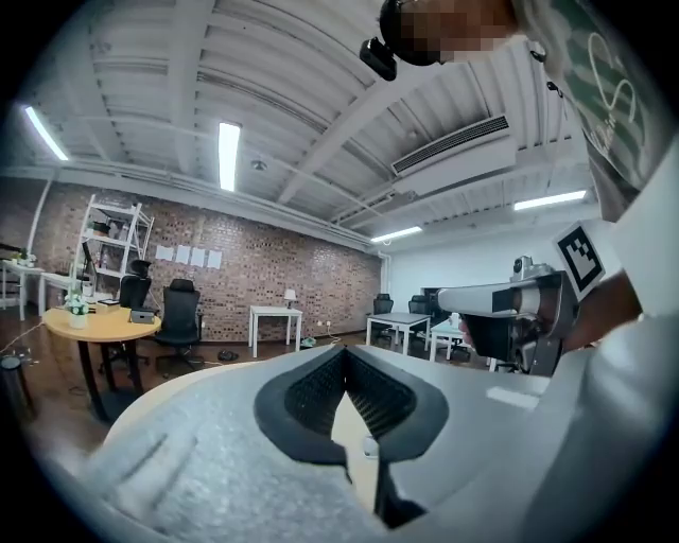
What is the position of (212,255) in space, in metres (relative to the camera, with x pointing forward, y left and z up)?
(2.265, 2.203, 0.232)

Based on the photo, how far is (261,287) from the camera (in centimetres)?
276.6

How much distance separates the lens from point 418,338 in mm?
3435

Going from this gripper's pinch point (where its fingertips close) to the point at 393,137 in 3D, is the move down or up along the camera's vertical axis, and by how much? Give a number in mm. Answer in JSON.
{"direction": "up", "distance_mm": 1612}

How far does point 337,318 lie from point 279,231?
2405 mm

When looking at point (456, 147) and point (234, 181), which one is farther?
point (234, 181)

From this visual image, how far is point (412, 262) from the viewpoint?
4.266m

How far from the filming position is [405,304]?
4249mm

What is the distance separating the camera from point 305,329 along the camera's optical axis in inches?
127.79

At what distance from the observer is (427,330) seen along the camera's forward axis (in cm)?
305.7

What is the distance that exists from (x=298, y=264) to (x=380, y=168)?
2350 mm

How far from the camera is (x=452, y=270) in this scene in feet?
11.397

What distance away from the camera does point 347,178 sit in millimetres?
2390

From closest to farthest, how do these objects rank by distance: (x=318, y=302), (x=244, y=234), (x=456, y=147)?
(x=456, y=147), (x=244, y=234), (x=318, y=302)

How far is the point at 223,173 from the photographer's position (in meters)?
1.435

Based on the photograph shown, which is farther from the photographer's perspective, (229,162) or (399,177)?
(399,177)

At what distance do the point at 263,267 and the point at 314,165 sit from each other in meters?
1.997

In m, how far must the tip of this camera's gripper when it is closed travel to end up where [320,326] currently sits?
3.643

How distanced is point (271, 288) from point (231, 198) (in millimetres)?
1729

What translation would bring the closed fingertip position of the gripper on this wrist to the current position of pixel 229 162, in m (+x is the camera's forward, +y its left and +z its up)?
(1.179, 1.198, 1.171)

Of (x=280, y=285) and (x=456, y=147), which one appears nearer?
(x=456, y=147)

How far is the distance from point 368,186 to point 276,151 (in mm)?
1545

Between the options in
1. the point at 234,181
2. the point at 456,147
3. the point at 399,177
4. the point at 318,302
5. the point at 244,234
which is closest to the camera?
the point at 456,147

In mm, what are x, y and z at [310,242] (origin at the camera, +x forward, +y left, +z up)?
(3484, 724, 589)

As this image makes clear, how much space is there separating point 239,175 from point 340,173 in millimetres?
1719

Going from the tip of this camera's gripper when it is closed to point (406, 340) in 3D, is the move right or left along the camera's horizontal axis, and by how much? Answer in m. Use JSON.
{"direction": "right", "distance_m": 0.938}

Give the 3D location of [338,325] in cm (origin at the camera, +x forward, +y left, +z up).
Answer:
(381.0, 9.6, -139.4)
